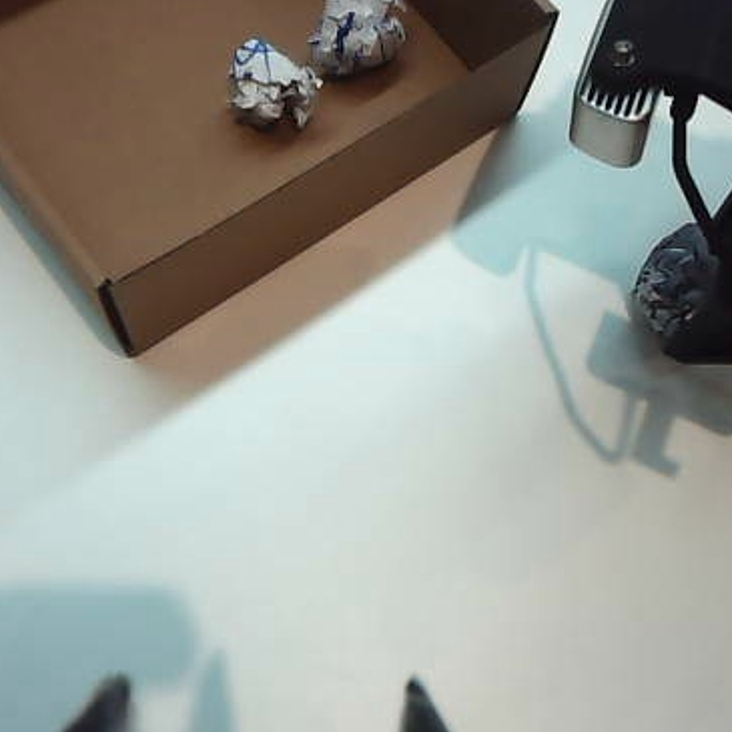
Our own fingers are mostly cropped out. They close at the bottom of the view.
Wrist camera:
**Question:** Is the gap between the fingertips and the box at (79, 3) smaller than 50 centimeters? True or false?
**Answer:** True

